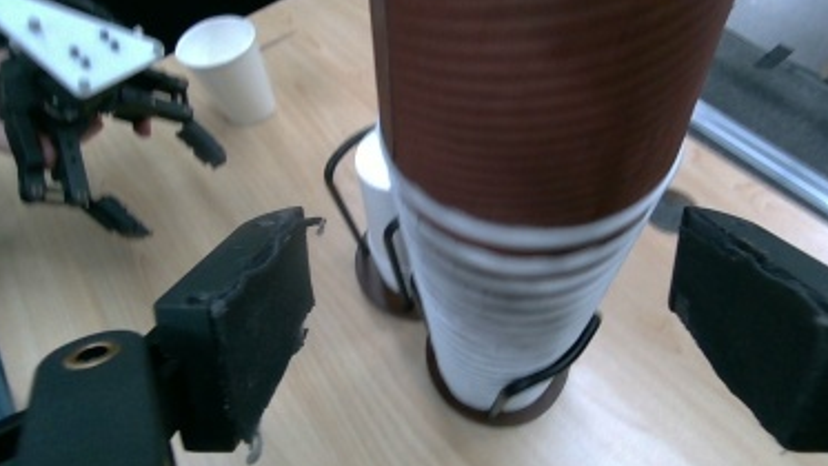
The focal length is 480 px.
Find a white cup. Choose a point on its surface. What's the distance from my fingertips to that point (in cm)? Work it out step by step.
Where the fingertips would meet: pixel (489, 236), depth ≈ 11.2 cm
White cup: pixel (218, 47), depth ≈ 49.5 cm
Ahead = object depth - fingertip depth = 49.5 - 11.2 = 38.3 cm
Right of the fingertips ≈ -24.9 cm
Down from the fingertips ≈ -17.2 cm
Straight-line distance = √(ahead² + right² + down²) = √(38.3² + (-24.9)² + (-17.2)²) = 48.8 cm
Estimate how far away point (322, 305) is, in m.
0.40
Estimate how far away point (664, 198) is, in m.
0.44
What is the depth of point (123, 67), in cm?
28.3
